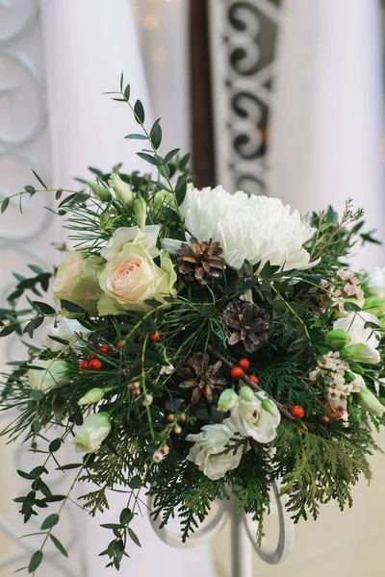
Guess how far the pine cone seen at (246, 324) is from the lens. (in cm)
Roughly 71.2 centimetres.
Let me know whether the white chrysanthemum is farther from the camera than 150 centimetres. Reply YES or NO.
NO
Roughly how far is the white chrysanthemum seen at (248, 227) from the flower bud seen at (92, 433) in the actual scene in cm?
About 22.4 centimetres.
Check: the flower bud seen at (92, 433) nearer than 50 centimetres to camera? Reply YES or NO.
NO
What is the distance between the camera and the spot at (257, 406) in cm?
It's about 67.2 centimetres away.
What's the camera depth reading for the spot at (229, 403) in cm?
Estimated at 67.2 centimetres.
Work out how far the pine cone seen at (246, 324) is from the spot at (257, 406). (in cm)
7.6 centimetres
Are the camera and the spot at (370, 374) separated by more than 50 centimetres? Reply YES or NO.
YES
